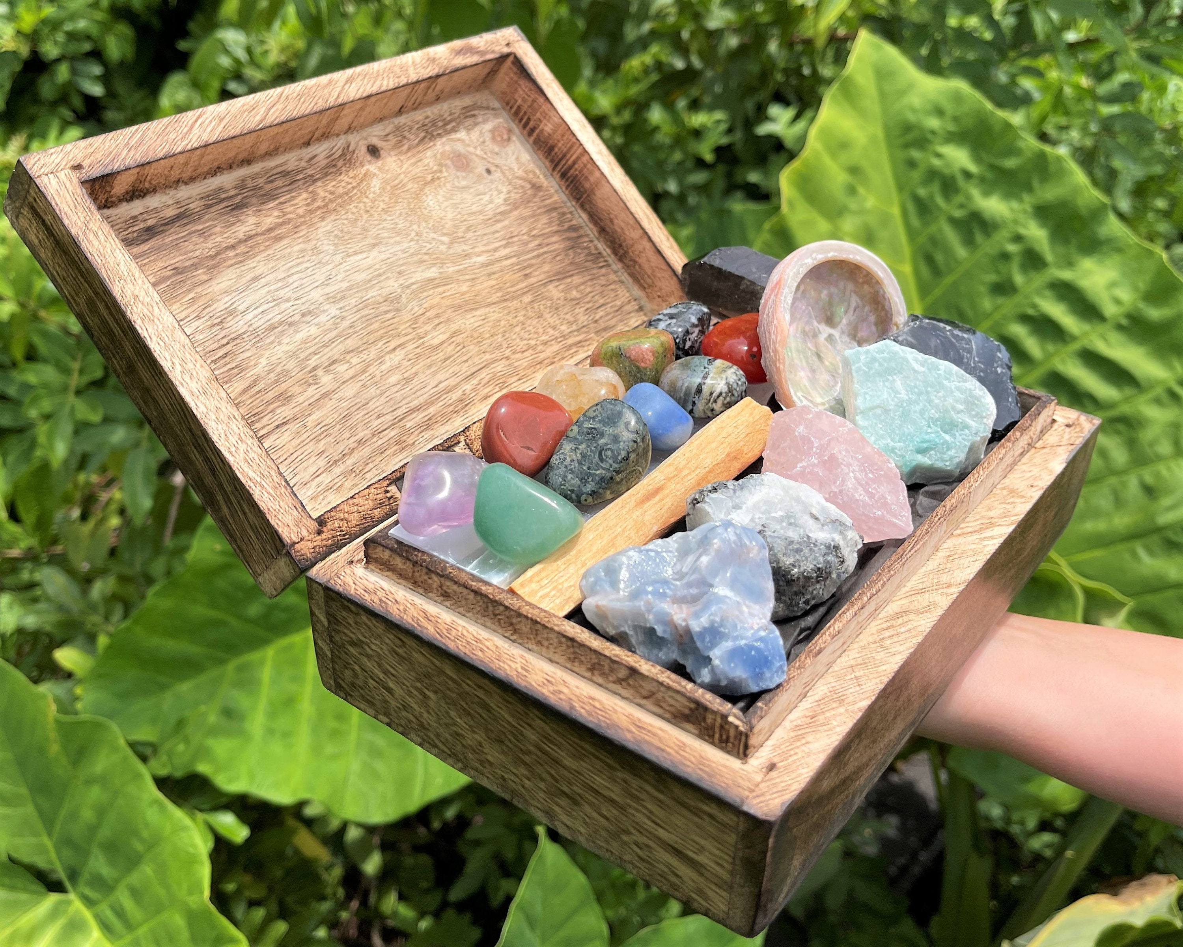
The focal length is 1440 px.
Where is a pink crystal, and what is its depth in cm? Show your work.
Pixel: (840, 470)
Opposite edges: (773, 415), (911, 528)
Apparent size = sqrt((911 - 773)^2 + (528 - 415)^2) = 178 px
True size: about 5.3 cm
Depth = focal length * true size / apparent size = 1440 * 5.3 / 178 = 42.9 cm
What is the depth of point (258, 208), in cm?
45.2
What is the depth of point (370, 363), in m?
0.457
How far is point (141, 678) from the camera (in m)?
0.577
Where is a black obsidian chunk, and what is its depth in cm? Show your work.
Pixel: (967, 359)
Opposite edges: (909, 316), (1021, 412)
Apparent size = sqrt((1021 - 909)^2 + (412 - 316)^2) = 148 px
True size: about 4.8 cm
Depth = focal length * true size / apparent size = 1440 * 4.8 / 148 = 46.7 cm
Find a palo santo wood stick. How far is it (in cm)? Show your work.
Pixel: (650, 505)
Opposite edges: (527, 599), (768, 409)
Apparent size = sqrt((768 - 527)^2 + (599 - 409)^2) = 307 px
True size: about 9.2 cm
Depth = focal length * true size / apparent size = 1440 * 9.2 / 307 = 43.2 cm
